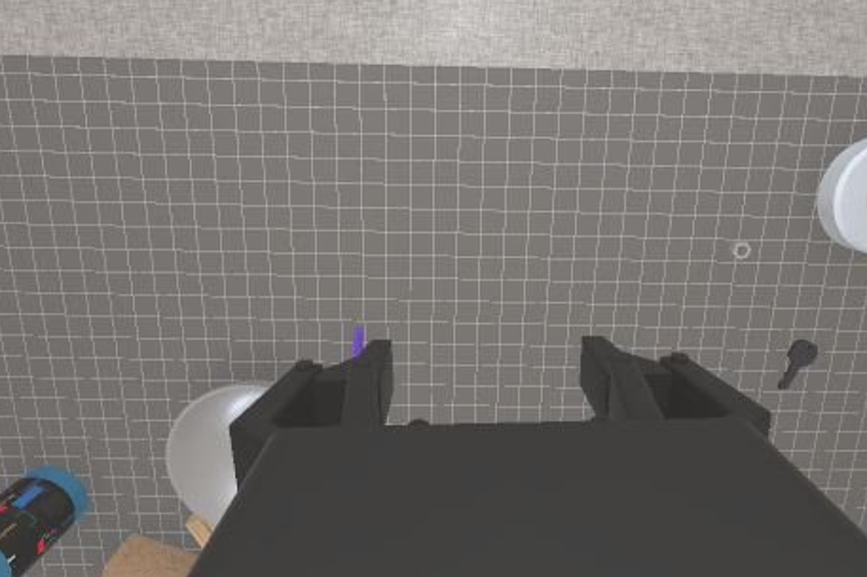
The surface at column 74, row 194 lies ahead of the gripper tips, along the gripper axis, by 10 in.
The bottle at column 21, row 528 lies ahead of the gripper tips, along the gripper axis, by 7 in.
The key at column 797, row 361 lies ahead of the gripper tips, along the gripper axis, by 9 in.
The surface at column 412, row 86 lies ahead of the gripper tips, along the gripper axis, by 9 in.
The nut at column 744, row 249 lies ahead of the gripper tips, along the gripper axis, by 9 in.
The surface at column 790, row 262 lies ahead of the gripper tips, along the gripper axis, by 9 in.
